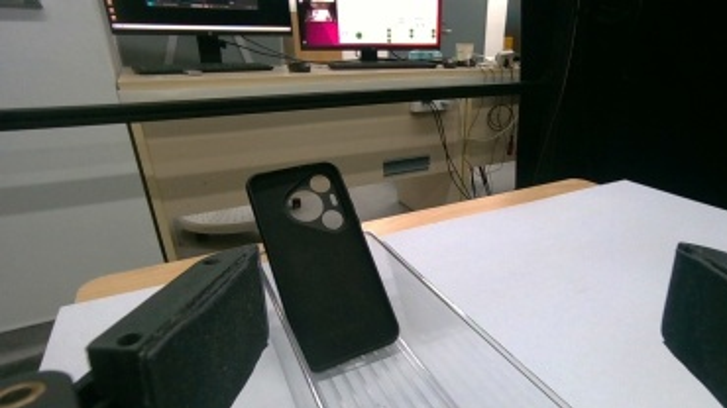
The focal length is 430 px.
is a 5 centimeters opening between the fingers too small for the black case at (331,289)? yep
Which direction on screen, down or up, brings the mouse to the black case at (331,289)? down
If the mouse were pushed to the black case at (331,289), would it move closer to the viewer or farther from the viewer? closer
